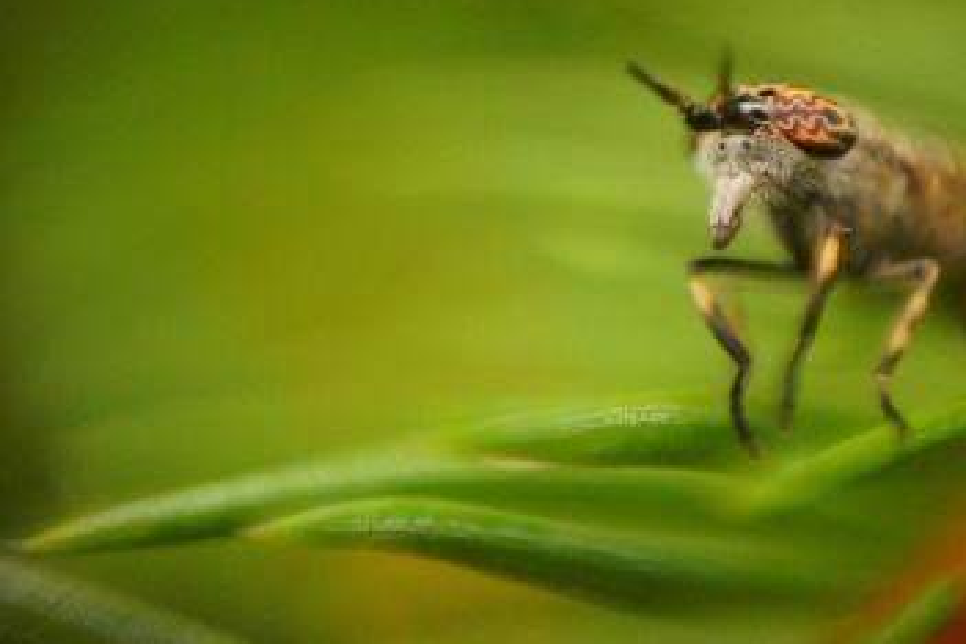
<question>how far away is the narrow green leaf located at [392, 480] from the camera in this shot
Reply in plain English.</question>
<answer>The depth of the narrow green leaf located at [392, 480] is 3.6 cm.</answer>
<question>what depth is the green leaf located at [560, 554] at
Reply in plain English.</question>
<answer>From the lens, the green leaf located at [560, 554] is about 3.6 cm away.</answer>
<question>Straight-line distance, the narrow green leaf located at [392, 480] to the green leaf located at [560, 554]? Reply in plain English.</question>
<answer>distance from the narrow green leaf located at [392, 480] to the green leaf located at [560, 554] is roughly 0.3 cm</answer>
